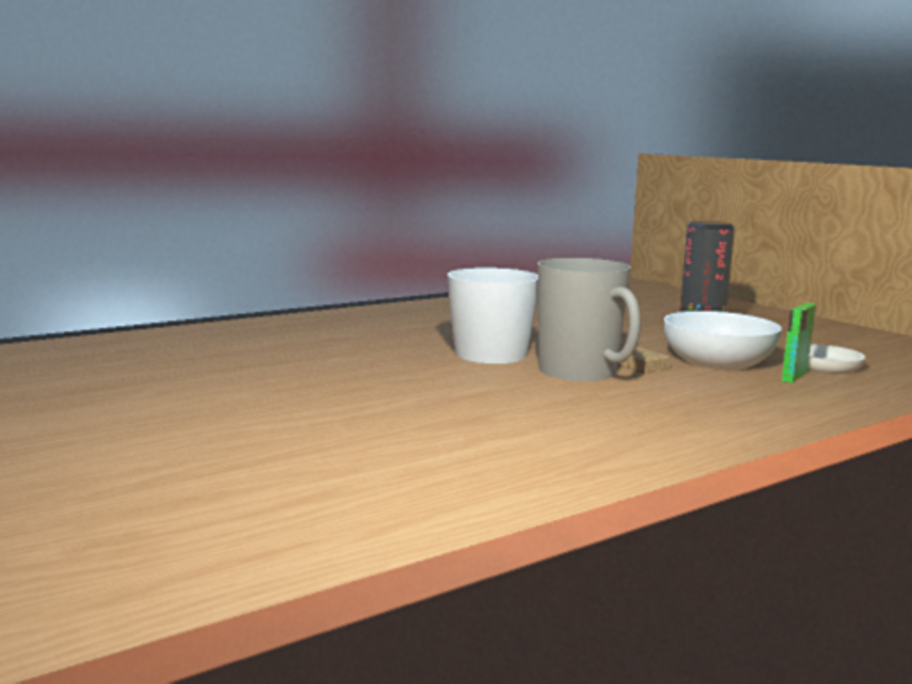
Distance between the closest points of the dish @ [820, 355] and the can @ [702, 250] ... 3.7 inches
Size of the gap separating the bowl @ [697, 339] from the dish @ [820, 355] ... 0.8 inches
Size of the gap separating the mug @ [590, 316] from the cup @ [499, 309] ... 0.4 inches
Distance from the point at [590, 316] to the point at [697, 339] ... 5.1 inches
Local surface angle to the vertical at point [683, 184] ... 0°
